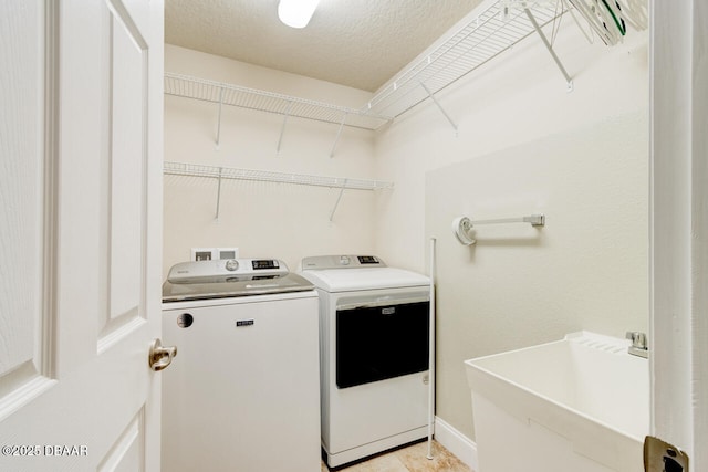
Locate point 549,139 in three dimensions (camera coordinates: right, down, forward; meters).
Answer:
(0.87, -0.43, 1.38)

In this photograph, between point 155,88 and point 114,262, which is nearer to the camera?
point 114,262

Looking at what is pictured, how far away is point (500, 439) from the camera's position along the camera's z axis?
2.84 ft

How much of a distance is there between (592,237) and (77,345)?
5.12 ft

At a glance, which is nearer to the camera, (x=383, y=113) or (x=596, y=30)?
(x=596, y=30)

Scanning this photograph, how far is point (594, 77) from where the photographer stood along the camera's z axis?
48.7 inches

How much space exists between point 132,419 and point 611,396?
4.48 feet

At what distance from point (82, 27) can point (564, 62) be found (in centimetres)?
164

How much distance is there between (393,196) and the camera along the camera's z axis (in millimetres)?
2492

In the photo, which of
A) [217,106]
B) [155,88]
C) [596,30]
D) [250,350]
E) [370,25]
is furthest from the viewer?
[217,106]

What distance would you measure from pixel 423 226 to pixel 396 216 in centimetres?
33

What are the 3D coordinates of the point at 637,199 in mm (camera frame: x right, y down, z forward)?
(992, -128, 1087)

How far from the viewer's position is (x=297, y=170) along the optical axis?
240 centimetres

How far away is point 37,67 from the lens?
40cm

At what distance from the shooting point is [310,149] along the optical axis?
2.45 m

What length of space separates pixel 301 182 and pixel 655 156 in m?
2.14

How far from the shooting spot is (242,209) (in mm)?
2217

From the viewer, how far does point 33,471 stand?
0.37 metres

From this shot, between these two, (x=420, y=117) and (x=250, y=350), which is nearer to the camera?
(x=250, y=350)

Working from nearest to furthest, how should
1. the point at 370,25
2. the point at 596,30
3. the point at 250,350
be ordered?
the point at 596,30 → the point at 250,350 → the point at 370,25

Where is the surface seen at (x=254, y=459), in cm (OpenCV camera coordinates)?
(-48, 108, 150)

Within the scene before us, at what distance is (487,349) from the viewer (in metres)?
1.67

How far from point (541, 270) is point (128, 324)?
5.00 feet
